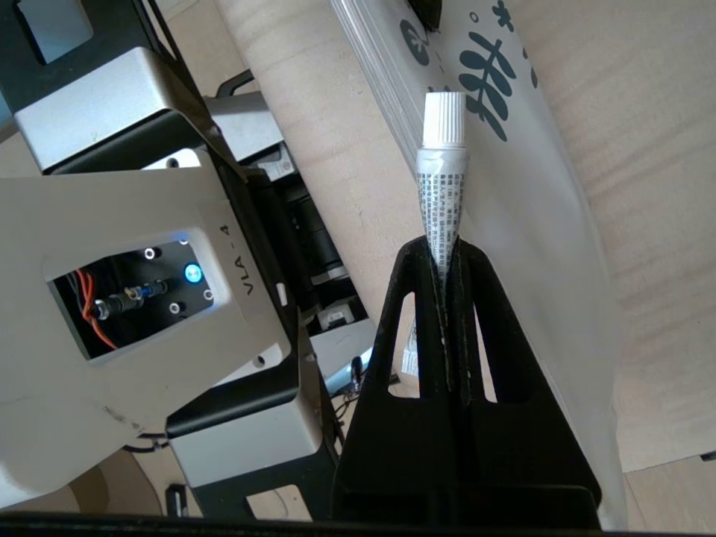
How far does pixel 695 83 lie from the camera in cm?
20.2

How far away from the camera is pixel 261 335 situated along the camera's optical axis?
1.333 feet

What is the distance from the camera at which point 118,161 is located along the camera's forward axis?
1.441ft

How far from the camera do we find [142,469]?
1487 mm

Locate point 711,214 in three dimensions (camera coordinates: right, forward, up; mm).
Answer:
(164, 209, 25)

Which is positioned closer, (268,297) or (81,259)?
(81,259)

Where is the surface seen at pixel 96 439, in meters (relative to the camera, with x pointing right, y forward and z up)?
(-0.125, 0.241, -0.083)

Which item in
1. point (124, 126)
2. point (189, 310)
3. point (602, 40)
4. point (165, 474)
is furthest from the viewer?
point (165, 474)

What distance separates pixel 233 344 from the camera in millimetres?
368

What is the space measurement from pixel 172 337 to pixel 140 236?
0.07 meters

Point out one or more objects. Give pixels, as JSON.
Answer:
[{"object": "printed bag", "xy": [538, 224]}]

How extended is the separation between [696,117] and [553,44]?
7.3cm

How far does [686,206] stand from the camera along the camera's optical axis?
21.1 cm

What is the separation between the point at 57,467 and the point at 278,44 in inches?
8.96

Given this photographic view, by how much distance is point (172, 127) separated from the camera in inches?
16.58

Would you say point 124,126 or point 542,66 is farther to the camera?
point 124,126

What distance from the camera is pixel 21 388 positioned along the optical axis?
0.712ft

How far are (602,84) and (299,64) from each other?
0.498 ft
